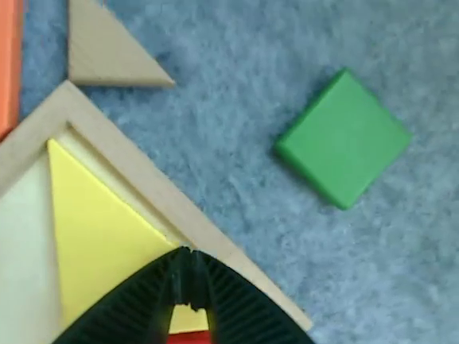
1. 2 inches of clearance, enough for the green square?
Yes.
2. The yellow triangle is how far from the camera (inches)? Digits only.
4.6
